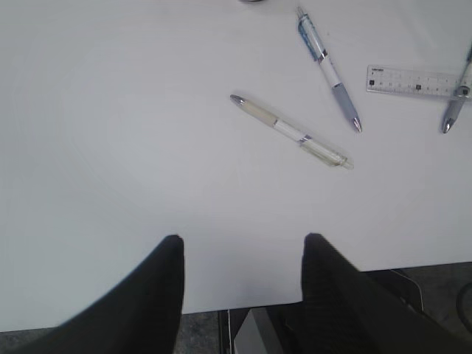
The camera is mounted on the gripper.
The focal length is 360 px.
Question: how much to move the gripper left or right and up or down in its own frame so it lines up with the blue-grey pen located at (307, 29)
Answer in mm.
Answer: 70mm right, 68mm up

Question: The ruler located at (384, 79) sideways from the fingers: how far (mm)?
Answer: 156mm right

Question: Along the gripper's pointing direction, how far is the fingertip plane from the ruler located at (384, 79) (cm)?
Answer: 30.3cm

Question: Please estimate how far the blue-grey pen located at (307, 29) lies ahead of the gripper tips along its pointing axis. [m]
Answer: 0.308m

